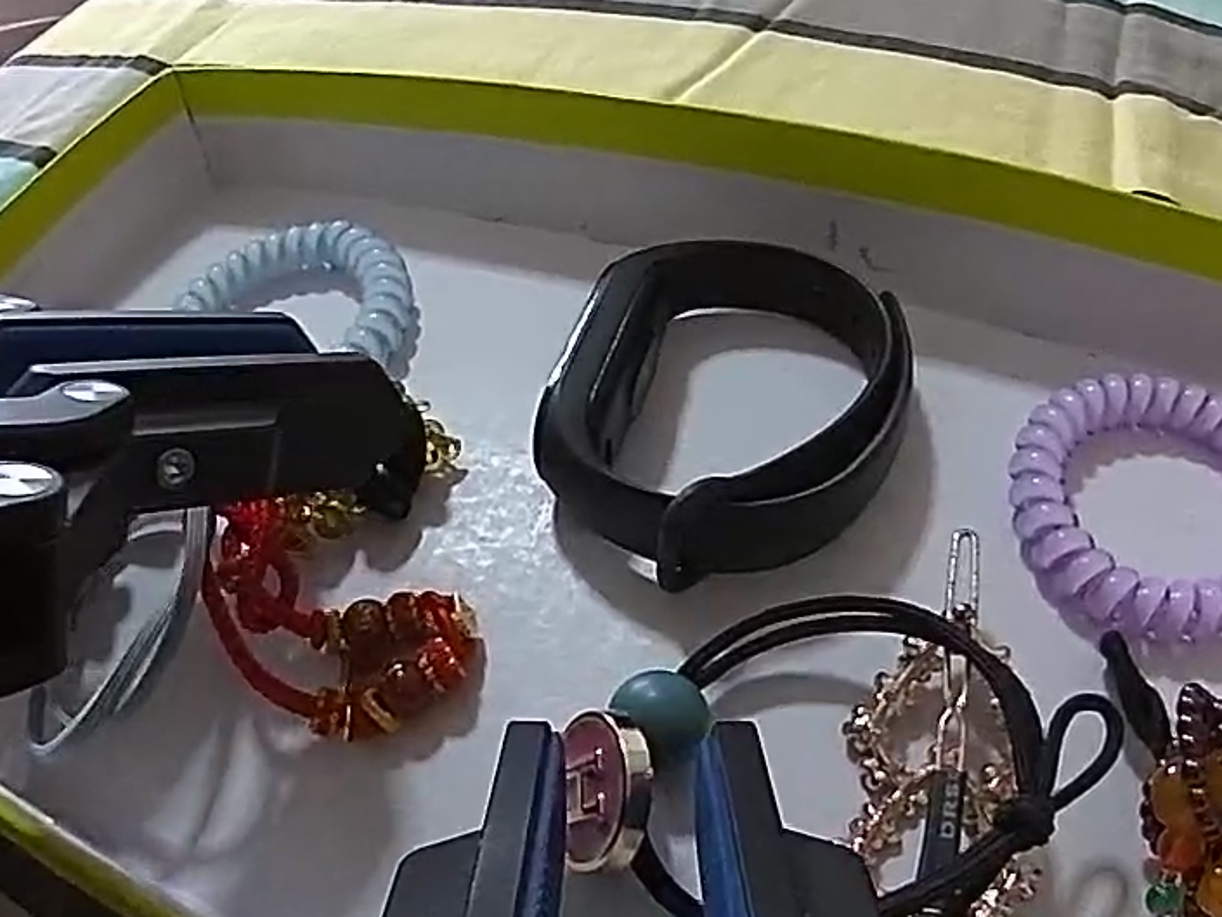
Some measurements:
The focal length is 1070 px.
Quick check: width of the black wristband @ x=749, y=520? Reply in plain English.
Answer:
Edge to edge, the black wristband @ x=749, y=520 spans 5.2 cm.
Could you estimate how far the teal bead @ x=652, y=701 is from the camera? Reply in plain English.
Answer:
The z-distance from the camera to the teal bead @ x=652, y=701 is 13.1 cm.
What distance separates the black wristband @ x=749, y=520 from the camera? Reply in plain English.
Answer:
In camera coordinates, the black wristband @ x=749, y=520 has a depth of 14.6 cm.
